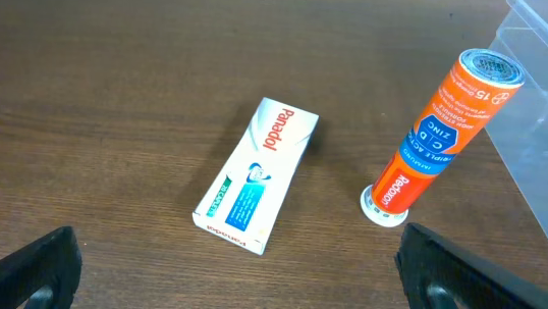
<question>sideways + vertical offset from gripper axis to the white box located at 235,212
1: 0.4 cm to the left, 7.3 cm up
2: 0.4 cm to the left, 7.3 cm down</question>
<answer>2</answer>
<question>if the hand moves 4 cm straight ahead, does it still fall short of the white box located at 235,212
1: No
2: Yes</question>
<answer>2</answer>
